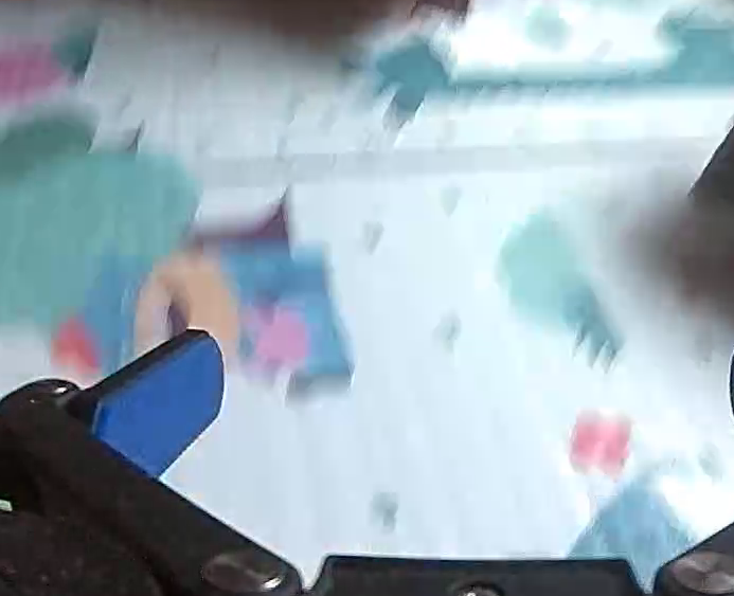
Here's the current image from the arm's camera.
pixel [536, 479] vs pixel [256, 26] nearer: Pixel [536, 479].
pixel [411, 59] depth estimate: 1081 mm.
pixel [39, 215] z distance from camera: 813 mm.
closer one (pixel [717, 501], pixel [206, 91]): Pixel [717, 501].
